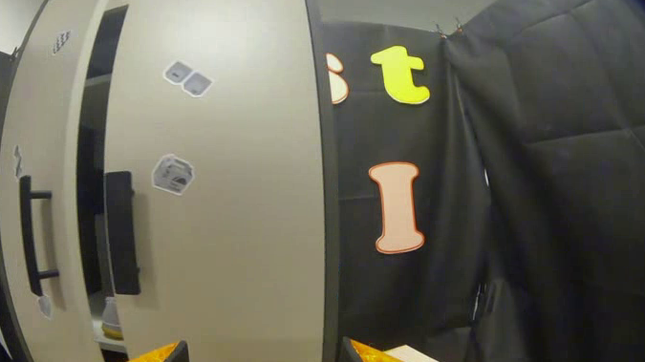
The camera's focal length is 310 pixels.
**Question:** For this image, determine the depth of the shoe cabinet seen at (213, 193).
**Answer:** 0.282 m

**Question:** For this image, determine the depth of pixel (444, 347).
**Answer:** 0.844 m

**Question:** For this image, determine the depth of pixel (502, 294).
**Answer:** 0.815 m

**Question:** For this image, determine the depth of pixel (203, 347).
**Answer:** 0.260 m

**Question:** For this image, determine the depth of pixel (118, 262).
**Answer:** 0.241 m

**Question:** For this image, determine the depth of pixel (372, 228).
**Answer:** 0.868 m

